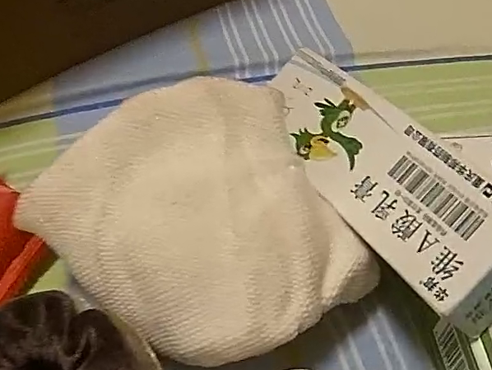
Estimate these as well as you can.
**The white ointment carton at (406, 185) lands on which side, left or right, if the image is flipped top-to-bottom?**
Right

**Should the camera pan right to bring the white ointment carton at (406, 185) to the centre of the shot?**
Yes

